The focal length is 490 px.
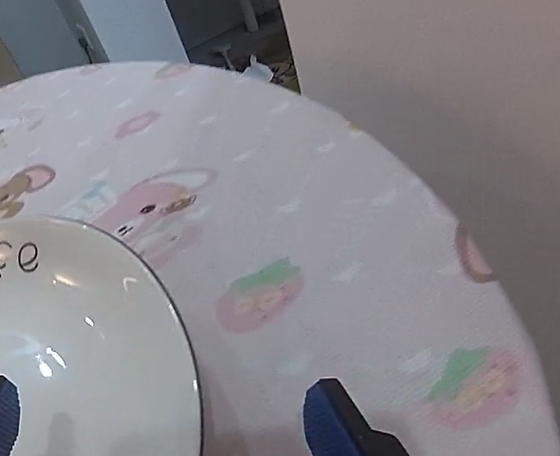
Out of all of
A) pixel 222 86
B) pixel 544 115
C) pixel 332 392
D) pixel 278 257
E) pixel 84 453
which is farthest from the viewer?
pixel 222 86

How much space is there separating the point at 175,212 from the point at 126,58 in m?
1.312

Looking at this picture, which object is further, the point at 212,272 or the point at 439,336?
the point at 212,272

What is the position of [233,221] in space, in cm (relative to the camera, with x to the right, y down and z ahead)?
(-2.0, -0.3, 21.3)

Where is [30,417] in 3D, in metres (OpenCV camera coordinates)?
(-0.092, 0.072, 0.155)

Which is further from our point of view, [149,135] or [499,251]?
[499,251]

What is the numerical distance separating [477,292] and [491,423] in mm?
48

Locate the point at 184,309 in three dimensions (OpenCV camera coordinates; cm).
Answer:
(-3.6, 3.1, 18.1)

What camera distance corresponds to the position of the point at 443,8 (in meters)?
0.281

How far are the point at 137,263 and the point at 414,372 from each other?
9.9 cm

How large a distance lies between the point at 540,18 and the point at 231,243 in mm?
210

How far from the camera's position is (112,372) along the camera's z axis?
0.156 meters

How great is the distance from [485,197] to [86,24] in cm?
133.3

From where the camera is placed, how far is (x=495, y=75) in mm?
278

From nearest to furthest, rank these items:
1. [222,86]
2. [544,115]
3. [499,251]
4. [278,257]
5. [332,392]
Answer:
[332,392]
[278,257]
[544,115]
[222,86]
[499,251]

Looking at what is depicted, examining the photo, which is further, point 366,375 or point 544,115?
point 544,115

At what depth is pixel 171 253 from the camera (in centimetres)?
20.5

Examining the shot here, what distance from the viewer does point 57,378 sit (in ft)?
0.539

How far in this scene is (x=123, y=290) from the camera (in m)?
0.163

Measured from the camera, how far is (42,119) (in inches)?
12.93

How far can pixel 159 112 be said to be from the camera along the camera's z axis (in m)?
0.294

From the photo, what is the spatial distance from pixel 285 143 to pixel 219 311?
10.5cm

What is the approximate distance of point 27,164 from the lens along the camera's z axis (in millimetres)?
289
